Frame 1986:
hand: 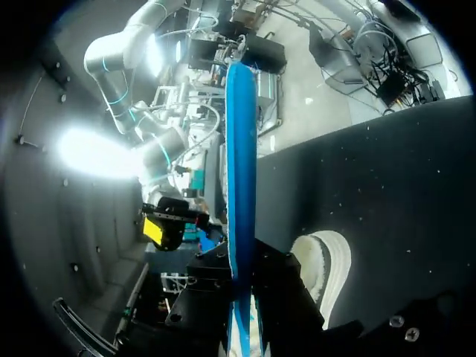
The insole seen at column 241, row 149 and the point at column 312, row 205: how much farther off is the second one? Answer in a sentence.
Relative to the insole seen at column 241, row 149, the point at column 312, row 205 is further back by 16.4 cm.
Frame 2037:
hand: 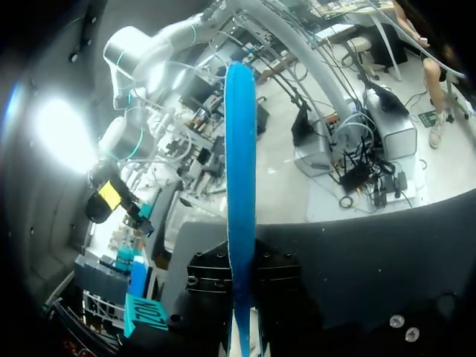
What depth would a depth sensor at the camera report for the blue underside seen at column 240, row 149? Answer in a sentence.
From the lens, the blue underside seen at column 240, row 149 is about 6.1 cm away.
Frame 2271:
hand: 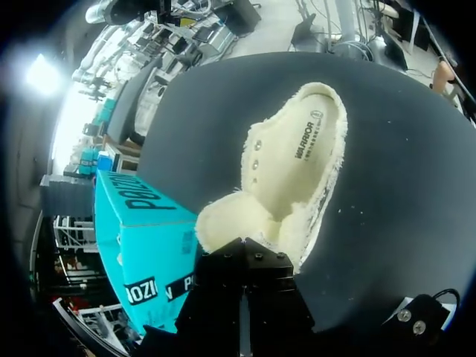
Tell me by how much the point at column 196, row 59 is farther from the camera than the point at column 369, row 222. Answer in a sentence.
From the camera, the point at column 196, row 59 is more distant than the point at column 369, row 222 by 139.9 cm.
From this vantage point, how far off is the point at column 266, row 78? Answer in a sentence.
In camera coordinates, the point at column 266, row 78 has a depth of 24.9 cm.
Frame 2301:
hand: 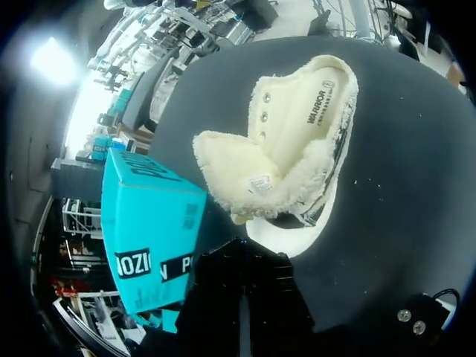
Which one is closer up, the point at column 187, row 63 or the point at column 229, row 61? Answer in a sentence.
Of the point at column 187, row 63 and the point at column 229, row 61, the camera is closer to the point at column 229, row 61.
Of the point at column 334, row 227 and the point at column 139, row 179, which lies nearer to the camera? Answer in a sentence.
Weighing the point at column 334, row 227 against the point at column 139, row 179 for camera distance, the nearer is the point at column 334, row 227.
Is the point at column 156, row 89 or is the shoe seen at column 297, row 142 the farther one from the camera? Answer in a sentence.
Of the point at column 156, row 89 and the shoe seen at column 297, row 142, the one sitting further away is the point at column 156, row 89.
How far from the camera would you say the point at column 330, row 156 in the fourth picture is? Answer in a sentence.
The point at column 330, row 156 in the fourth picture is at a depth of 9.4 cm.
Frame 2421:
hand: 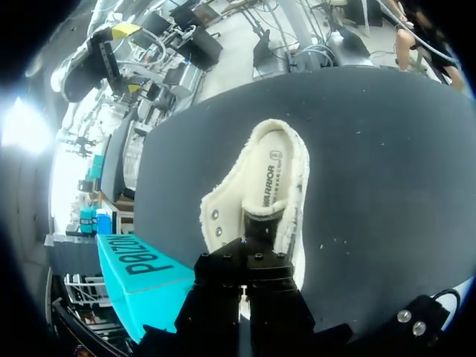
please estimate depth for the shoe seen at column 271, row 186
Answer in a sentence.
Along the camera's viewing axis, the shoe seen at column 271, row 186 is 18.6 cm out.
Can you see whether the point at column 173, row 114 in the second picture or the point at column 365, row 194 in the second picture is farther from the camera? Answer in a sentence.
Of the two, the point at column 173, row 114 in the second picture and the point at column 365, row 194 in the second picture, the farther is the point at column 173, row 114 in the second picture.
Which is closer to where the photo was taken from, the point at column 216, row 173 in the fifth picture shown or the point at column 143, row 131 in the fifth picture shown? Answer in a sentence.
Of the point at column 143, row 131 in the fifth picture shown and the point at column 216, row 173 in the fifth picture shown, the one nearer the lens is the point at column 216, row 173 in the fifth picture shown.
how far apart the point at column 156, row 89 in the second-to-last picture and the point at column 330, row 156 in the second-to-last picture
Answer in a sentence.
In the real scene, the point at column 156, row 89 in the second-to-last picture and the point at column 330, row 156 in the second-to-last picture are separated by 117.3 cm, point to point.
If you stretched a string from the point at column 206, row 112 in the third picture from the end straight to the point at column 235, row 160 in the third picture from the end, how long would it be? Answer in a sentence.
The point at column 206, row 112 in the third picture from the end and the point at column 235, row 160 in the third picture from the end sit about 15.0 cm from each other.
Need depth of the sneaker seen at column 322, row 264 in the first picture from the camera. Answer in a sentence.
The z-distance from the camera to the sneaker seen at column 322, row 264 in the first picture is 13.5 cm.
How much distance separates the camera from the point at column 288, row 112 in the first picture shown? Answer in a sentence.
The camera sees the point at column 288, row 112 in the first picture shown at a depth of 153.5 cm.
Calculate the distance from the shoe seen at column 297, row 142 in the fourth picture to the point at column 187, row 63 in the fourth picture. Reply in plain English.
Straight-line distance, the shoe seen at column 297, row 142 in the fourth picture to the point at column 187, row 63 in the fourth picture: 323.3 cm.
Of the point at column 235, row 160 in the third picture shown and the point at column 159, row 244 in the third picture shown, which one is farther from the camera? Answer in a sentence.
Comparing how far the point at column 159, row 244 in the third picture shown and the point at column 235, row 160 in the third picture shown are from the camera, the farther is the point at column 235, row 160 in the third picture shown.
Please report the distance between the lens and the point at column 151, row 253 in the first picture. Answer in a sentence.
The point at column 151, row 253 in the first picture is at a depth of 146.5 cm.
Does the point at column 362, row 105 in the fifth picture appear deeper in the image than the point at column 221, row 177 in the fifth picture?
no
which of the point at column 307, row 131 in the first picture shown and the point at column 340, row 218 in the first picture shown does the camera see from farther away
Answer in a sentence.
Of the point at column 307, row 131 in the first picture shown and the point at column 340, row 218 in the first picture shown, the more remote from the camera is the point at column 307, row 131 in the first picture shown.
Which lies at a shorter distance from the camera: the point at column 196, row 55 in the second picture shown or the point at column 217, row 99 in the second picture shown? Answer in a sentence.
Between the point at column 217, row 99 in the second picture shown and the point at column 196, row 55 in the second picture shown, the nearer to the camera turns out to be the point at column 217, row 99 in the second picture shown.
